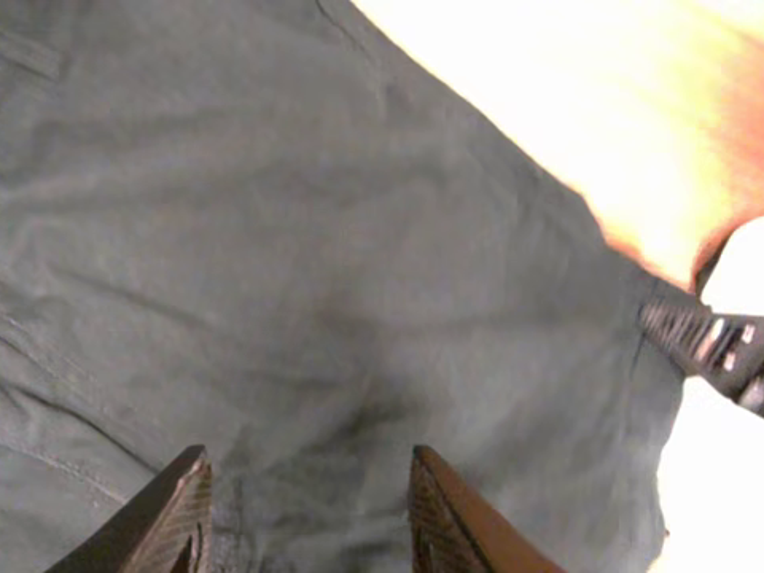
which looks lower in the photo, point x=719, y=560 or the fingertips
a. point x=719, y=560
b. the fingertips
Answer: a
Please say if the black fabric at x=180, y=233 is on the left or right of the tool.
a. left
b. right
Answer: a
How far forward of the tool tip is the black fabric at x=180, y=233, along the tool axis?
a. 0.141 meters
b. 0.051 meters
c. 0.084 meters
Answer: a
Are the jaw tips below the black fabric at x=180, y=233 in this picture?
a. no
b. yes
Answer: b
